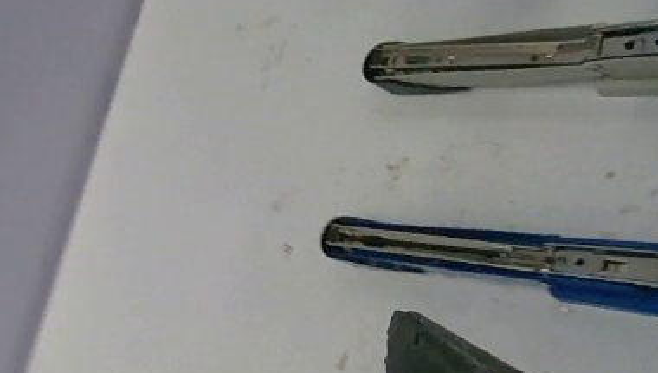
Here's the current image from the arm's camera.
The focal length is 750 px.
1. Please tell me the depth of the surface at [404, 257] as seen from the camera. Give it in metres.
about 0.437 m
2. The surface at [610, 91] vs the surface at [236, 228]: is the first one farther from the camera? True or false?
false
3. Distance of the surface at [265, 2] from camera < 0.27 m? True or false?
false
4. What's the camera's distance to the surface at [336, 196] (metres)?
about 0.514 m
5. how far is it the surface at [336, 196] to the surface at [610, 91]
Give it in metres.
about 0.176 m
